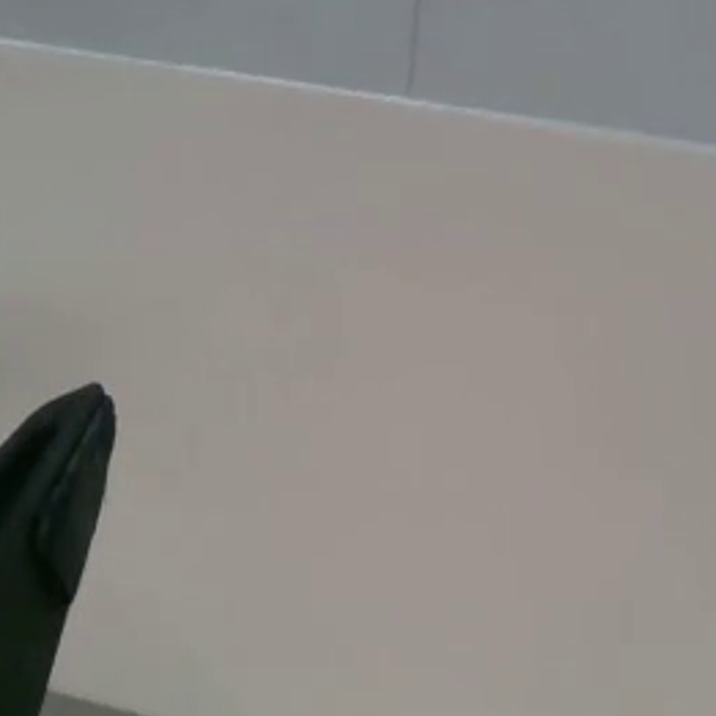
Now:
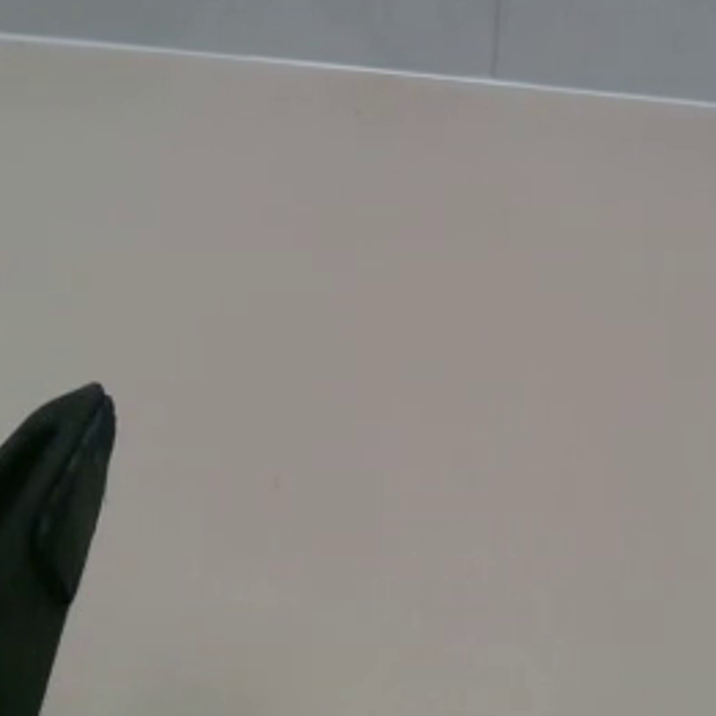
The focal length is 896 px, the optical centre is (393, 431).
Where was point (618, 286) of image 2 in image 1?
[516, 283]
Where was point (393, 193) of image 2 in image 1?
[312, 193]
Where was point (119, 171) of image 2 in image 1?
[48, 161]
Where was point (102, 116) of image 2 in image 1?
[33, 110]
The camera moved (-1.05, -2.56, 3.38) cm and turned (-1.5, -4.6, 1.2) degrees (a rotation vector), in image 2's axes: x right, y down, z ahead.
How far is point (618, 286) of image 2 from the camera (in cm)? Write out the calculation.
Same point in image 1: (516, 283)
Lens distortion: small
Without the rotation = (516, 283) rotated by (1.5, 4.6, -1.2) degrees = (588, 253)
Disparity in y = 253 - 286 = -33 px
Pixels from centre = 253 - 431 = -178 px
Depth = (focal length * move down - pixels from centre * move ahead) / disparity = (896 * (-2.56) - (-178) * 3.38) / (-33) = (-2293.76 - (-601.64)) / (-33) = -1692.12 / (-33) = 51.3 cm
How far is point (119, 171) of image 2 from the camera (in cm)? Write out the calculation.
Same point in image 1: (48, 161)
Lens distortion: small
Without the rotation = (48, 161) rotated by (1.5, 4.6, -1.2) degrees = (120, 149)
Disparity in y = 149 - 171 = -22 px
Pixels from centre = 149 - 431 = -282 px
Depth = (focal length * move down - pixels from centre * move ahead) / disparity = (896 * (-2.56) - (-282) * 3.38) / (-22) = (-2293.76 - (-953.16)) / (-22) = -1340.6 / (-22) = 60.9 cm
